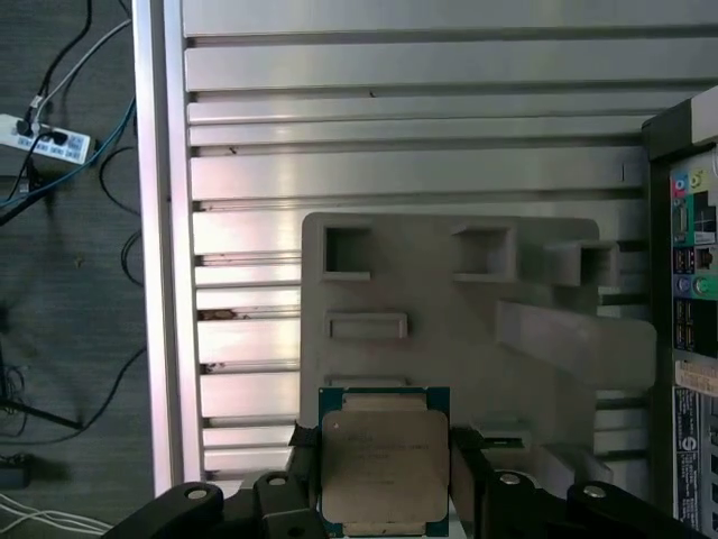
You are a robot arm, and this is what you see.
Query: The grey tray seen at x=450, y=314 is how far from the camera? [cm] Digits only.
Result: 32.2
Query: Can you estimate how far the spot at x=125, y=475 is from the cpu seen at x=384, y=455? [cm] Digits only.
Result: 127.3
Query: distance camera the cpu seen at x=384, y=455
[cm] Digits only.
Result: 14.7
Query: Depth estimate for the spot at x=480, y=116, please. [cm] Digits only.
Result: 32.9
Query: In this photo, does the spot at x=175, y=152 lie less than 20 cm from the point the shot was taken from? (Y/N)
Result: N
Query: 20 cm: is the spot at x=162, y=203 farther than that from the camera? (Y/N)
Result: Y
